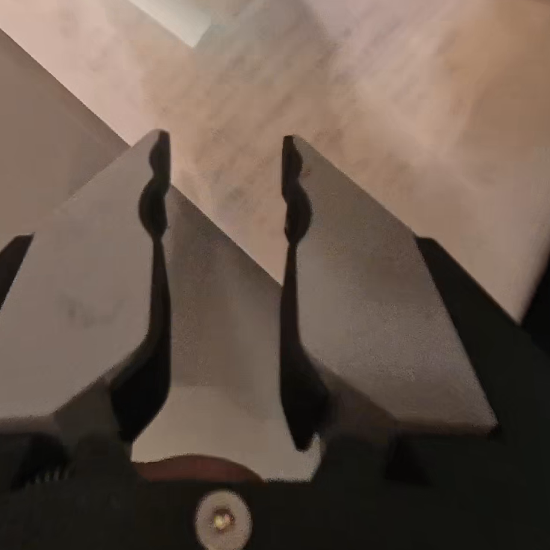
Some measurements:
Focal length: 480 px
For this image, determine the depth of pixel column 351, row 547. (in millimetres)
roughly 55 mm
distance from camera to pixel column 490, row 409 (millimetres)?
roughly 72 mm
What distance is pixel column 96, row 22 from the camera at (millimetres)?
roughly 147 mm
Give the depth of pixel column 7, row 80 relative to the camera. (in millimetres)
roughly 145 mm
Tell me which of pixel column 393, row 207 and pixel column 148, row 345 is more distant from the lens.
pixel column 393, row 207
Depth to pixel column 354, row 61, please. (in millimetres)
roughly 171 mm
